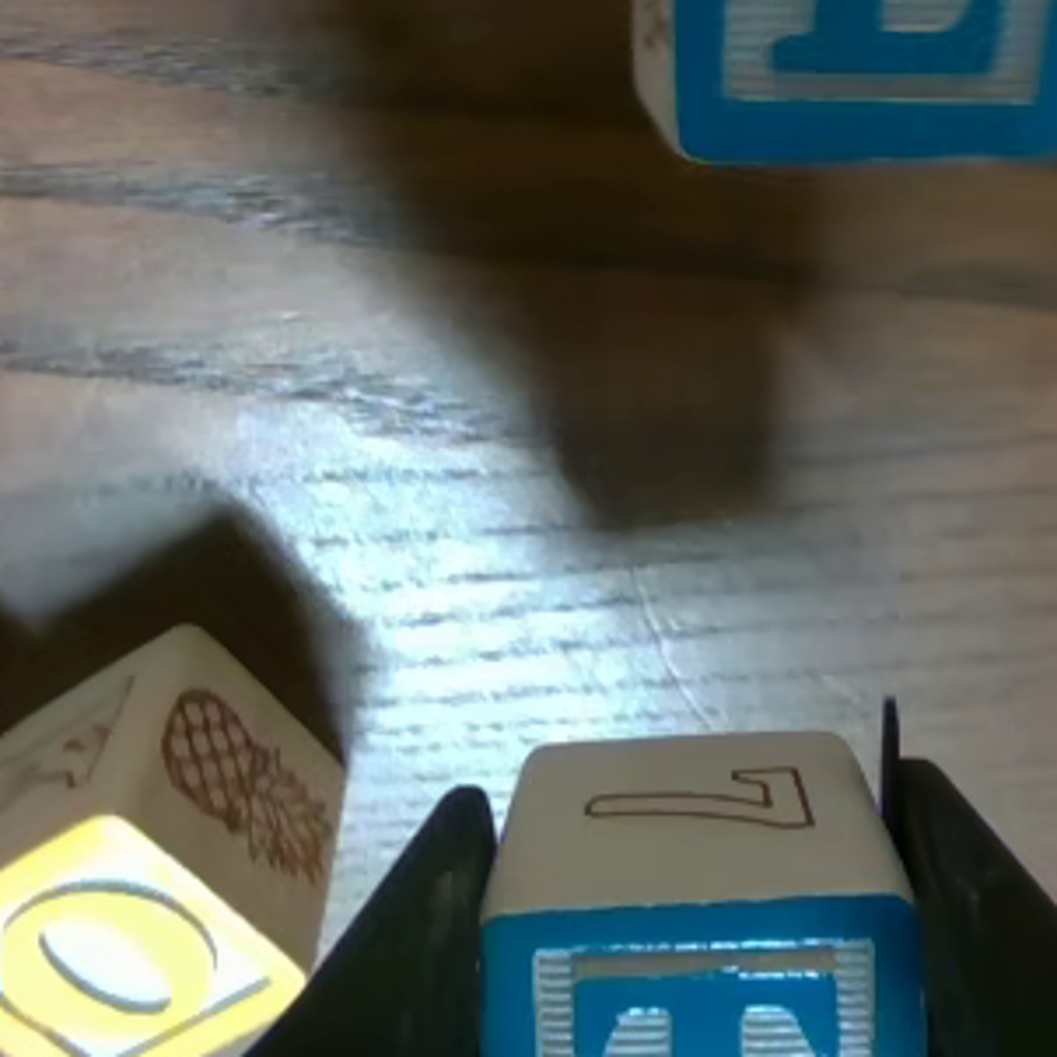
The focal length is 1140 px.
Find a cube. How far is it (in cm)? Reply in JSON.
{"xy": [701, 939], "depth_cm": 7.5}
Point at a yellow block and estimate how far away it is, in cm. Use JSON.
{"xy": [82, 957], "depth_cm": 10.5}
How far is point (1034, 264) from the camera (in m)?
0.119
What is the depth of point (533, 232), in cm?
11.2
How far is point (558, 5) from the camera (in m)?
0.103
